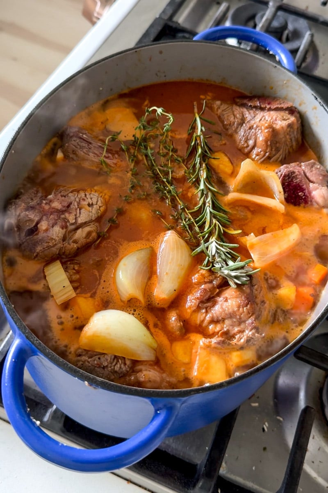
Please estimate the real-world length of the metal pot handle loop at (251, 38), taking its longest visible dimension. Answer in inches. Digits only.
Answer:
3.6
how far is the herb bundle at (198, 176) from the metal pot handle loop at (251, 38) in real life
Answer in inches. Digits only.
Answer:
6.3
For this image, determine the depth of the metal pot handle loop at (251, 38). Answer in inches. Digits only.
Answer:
26.3
